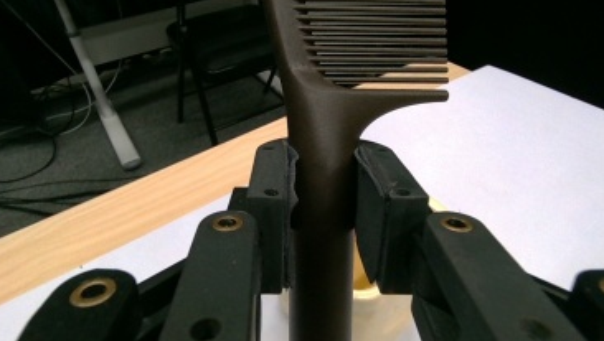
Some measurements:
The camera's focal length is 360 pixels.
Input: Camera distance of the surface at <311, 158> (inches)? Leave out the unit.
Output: 3.9
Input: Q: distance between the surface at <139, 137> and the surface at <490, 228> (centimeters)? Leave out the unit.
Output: 144.2
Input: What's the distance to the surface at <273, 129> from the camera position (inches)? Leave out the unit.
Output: 18.7
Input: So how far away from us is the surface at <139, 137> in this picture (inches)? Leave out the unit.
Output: 58.2
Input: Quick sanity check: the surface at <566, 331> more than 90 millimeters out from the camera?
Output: no
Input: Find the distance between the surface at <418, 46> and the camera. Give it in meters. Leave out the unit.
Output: 0.101
